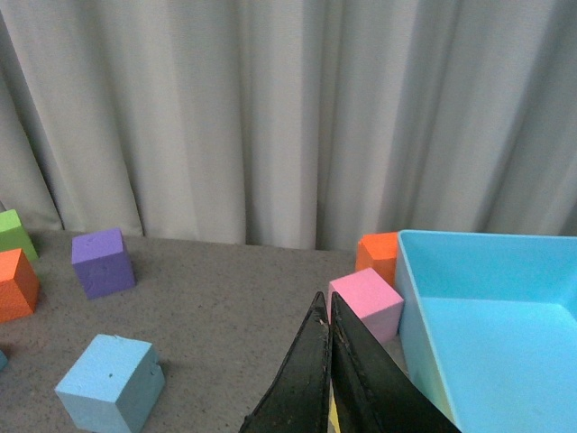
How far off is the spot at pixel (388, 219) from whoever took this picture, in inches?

roughly 22.0in

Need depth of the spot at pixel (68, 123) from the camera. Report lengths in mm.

roughly 469mm

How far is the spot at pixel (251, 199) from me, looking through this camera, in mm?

roughly 572mm

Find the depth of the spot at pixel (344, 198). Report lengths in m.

roughly 0.560m

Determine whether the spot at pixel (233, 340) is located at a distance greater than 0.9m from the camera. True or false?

false

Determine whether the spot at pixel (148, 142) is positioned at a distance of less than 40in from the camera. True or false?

true

